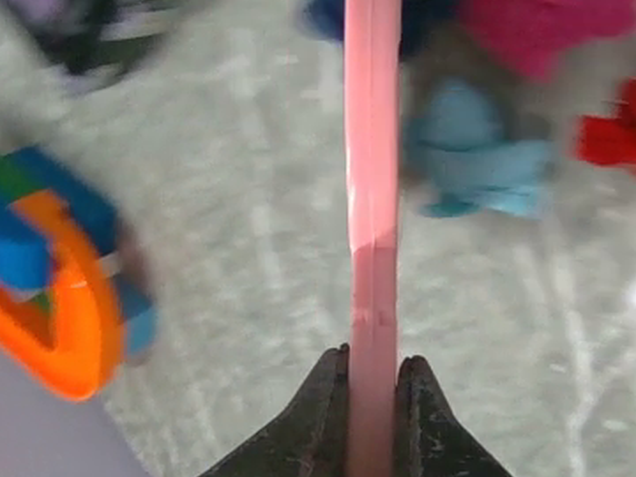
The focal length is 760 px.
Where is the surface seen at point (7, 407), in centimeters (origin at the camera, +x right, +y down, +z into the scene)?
(-20.1, 11.2, 52.3)

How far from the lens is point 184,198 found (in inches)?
14.62

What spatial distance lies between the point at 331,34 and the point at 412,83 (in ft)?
0.104

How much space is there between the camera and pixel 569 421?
27.8 centimetres

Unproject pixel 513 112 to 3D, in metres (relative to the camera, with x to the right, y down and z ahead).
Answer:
(0.063, -0.040, 0.241)

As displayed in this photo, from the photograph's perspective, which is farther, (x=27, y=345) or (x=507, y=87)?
(x=27, y=345)

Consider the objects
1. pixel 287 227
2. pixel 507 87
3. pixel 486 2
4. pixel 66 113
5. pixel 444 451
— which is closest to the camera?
pixel 444 451

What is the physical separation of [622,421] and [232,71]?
0.202 meters

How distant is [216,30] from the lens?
12.23 inches

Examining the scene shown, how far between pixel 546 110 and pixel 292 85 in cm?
10.4

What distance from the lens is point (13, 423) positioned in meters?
0.522

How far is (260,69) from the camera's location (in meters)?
0.304

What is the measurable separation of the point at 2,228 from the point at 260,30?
17.0cm

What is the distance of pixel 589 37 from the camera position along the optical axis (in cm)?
20.6

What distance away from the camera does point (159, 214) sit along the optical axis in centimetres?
39.0

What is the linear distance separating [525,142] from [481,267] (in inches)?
2.28

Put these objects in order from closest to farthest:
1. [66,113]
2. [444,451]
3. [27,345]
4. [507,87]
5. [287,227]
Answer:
[444,451] < [507,87] < [287,227] < [66,113] < [27,345]

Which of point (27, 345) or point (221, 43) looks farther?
point (27, 345)

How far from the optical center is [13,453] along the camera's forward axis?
0.517 m

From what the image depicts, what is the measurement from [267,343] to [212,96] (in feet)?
0.404

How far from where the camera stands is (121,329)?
1.356 ft

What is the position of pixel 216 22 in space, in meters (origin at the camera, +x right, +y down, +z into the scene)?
(-0.038, -0.084, 0.309)

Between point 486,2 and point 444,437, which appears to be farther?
point 486,2
